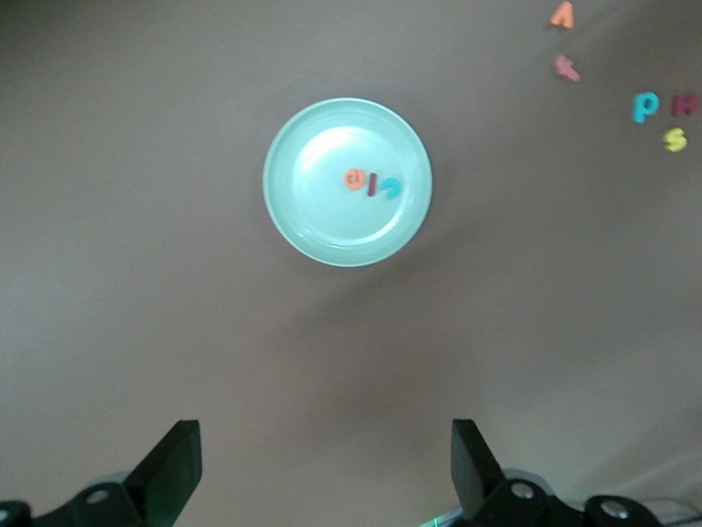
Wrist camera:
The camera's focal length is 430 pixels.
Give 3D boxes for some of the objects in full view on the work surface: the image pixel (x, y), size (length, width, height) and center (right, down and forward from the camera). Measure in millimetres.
1. light turquoise plate: [348, 182]; [195, 192, 20]; [-4, -94, 518] mm

